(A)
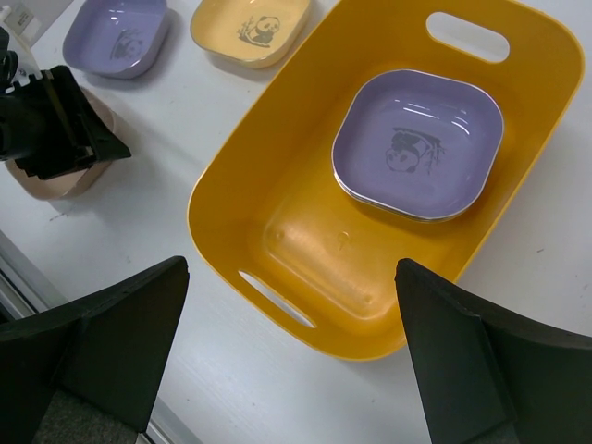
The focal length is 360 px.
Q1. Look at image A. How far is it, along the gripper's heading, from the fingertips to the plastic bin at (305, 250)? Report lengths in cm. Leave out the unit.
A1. 14.0

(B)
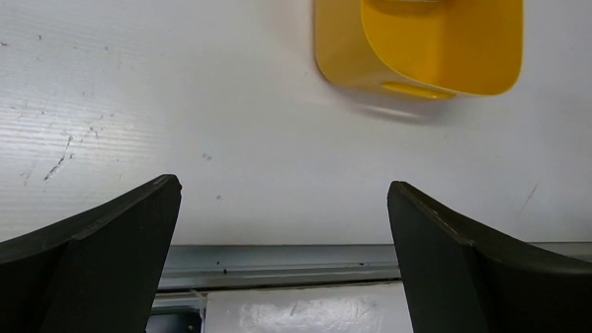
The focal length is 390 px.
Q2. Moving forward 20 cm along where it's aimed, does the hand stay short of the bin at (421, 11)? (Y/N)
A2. Y

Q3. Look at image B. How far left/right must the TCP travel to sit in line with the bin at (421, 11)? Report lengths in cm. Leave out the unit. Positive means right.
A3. 16.3

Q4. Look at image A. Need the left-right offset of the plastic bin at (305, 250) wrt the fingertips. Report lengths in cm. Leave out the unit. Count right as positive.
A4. 0.6

